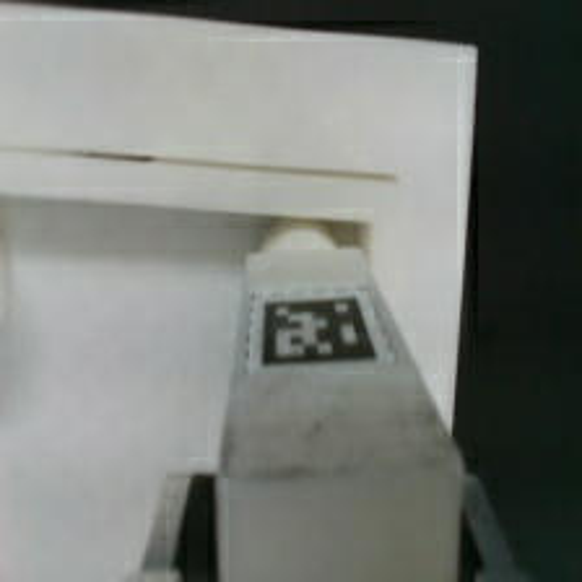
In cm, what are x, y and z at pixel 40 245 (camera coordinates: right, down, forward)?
(-8.7, -0.8, 14.1)

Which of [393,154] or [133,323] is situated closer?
[393,154]

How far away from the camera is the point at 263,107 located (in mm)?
110

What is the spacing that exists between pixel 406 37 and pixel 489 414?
84 millimetres

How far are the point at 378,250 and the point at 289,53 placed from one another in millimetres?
39

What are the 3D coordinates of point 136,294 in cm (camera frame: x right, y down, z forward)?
(-5.5, 0.2, 14.3)

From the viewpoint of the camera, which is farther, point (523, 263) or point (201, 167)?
point (523, 263)

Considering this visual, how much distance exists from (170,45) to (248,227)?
0.141 ft

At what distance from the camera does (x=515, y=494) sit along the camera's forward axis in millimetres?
160

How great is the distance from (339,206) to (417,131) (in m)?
0.024

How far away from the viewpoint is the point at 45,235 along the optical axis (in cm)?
14.0

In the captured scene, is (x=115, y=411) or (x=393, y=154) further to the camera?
(x=115, y=411)

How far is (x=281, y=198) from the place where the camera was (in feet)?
0.373

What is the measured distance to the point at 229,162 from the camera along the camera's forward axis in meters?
0.112

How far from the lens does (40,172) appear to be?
4.40 inches

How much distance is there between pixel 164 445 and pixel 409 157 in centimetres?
10.2

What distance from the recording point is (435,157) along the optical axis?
0.114 metres

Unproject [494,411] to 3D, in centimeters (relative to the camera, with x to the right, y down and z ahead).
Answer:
(7.5, 2.7, 15.6)

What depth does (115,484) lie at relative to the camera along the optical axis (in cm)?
15.2

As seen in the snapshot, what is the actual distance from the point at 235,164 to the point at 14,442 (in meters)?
0.107

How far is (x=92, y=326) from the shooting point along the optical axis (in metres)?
0.144
